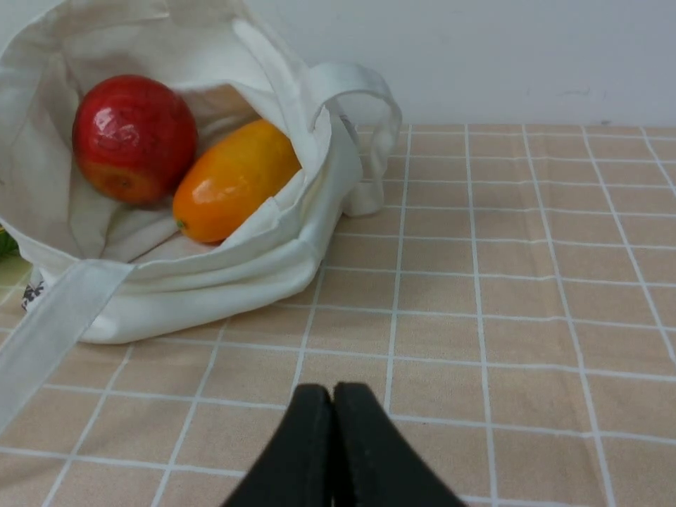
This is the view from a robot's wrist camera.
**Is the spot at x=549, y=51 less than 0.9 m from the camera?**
yep

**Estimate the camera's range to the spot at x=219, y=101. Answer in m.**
0.443 m

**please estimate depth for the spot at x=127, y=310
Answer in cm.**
33.3 cm

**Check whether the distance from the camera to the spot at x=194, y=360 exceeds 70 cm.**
nope

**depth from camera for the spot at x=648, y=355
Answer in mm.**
341 mm

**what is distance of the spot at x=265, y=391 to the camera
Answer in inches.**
12.9 in

